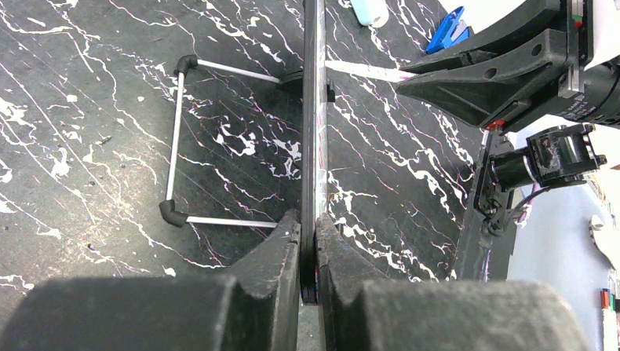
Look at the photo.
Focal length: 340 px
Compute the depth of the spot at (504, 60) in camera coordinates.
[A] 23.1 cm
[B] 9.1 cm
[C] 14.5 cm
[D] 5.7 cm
[A]
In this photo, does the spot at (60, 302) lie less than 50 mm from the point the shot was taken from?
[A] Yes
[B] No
[A]
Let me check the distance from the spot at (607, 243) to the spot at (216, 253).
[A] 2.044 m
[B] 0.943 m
[B]
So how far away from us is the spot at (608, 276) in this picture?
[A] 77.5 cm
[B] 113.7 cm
[A]
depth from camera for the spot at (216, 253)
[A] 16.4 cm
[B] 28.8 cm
[B]
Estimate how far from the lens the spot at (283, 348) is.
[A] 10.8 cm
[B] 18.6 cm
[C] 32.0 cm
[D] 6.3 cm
[D]
